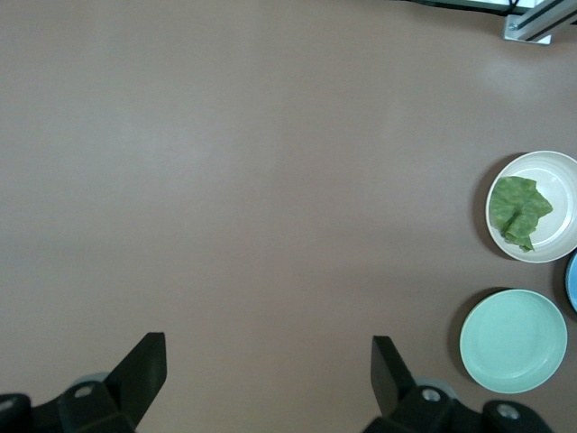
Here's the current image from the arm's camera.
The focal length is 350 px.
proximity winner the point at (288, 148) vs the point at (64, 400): The point at (64, 400)
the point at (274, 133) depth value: 24 in
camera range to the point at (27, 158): 24 in
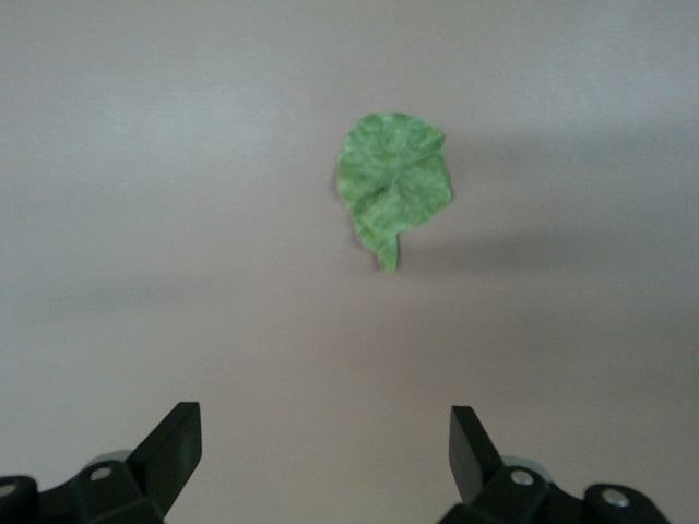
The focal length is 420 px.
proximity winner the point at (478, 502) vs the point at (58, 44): The point at (478, 502)
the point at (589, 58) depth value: 15 in
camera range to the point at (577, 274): 17 in
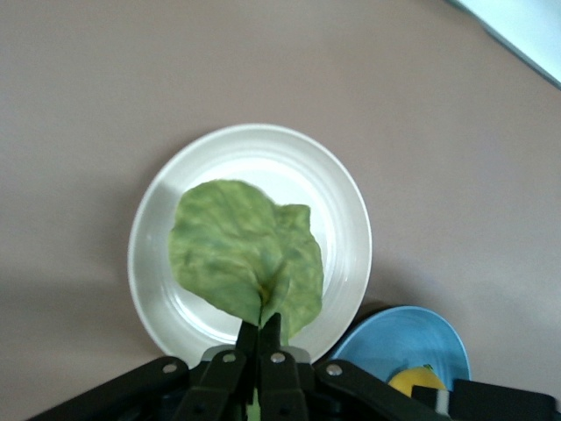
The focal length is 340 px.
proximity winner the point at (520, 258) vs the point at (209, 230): The point at (209, 230)
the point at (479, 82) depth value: 15 in
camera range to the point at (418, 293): 14 in
